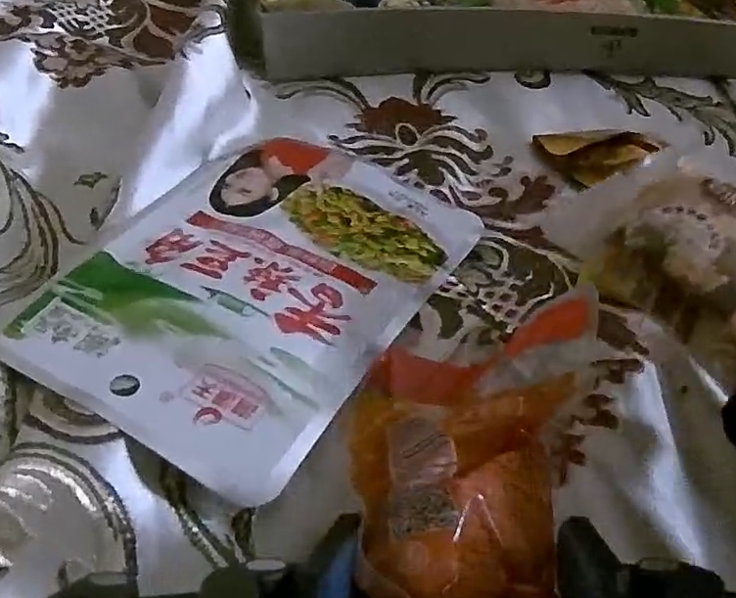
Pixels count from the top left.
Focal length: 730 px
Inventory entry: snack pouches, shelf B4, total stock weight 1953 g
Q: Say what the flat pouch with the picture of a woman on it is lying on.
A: It is lying on a patterned cloth.
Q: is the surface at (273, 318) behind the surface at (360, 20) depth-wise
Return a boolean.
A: False
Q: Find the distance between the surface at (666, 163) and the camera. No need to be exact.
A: 20 cm.
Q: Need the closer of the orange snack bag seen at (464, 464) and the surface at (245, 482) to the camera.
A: The orange snack bag seen at (464, 464).
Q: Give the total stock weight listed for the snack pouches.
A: The total stock weight listed is 1953 g.
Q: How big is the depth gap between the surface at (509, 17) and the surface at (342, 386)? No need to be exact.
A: 13 cm.
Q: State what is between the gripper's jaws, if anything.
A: A shiny orange package is between the gripper's jaws.
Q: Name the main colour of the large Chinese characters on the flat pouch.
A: Red
